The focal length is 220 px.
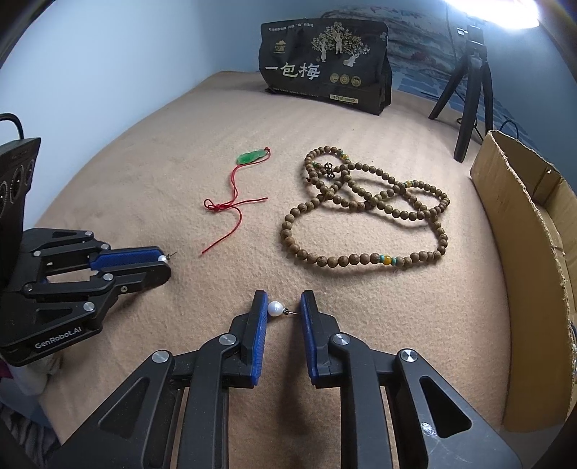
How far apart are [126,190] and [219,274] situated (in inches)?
7.31

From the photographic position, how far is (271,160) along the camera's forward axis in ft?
0.68

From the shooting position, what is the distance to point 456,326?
98mm

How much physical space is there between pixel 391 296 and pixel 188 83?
0.64m

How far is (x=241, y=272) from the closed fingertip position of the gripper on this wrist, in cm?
3.3

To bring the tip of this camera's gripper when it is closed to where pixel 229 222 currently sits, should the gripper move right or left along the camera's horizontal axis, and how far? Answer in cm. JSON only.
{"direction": "left", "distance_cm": 4.2}

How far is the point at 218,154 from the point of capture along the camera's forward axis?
8.94 inches

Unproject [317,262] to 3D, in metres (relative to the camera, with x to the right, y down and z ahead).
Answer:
(0.020, 0.013, 0.132)

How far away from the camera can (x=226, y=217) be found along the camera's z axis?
0.549 ft

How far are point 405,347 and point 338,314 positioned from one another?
1.74 inches

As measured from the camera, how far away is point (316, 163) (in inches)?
7.50

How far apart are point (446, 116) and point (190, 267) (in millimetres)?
466

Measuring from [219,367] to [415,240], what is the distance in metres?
0.14

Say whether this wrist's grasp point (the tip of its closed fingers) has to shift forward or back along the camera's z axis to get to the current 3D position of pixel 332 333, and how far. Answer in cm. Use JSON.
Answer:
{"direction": "back", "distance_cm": 4.4}

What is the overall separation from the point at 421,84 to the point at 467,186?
594mm

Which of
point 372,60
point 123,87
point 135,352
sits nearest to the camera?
point 135,352

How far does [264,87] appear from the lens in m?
0.38

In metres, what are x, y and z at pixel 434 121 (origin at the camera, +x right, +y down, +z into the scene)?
(0.250, -0.196, 0.266)

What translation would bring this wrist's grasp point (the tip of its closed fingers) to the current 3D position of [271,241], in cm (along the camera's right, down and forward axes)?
(-0.9, -3.6, 2.0)

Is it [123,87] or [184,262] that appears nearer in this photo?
[184,262]

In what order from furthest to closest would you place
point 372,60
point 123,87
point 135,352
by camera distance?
1. point 123,87
2. point 372,60
3. point 135,352

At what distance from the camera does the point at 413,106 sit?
0.30m

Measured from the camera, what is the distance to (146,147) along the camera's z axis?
27.7 centimetres

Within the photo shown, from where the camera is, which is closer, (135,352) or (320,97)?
(135,352)

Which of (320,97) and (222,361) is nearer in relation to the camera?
(222,361)

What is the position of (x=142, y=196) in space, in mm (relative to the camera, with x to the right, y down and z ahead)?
(-152, -47, 201)

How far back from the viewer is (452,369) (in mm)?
83
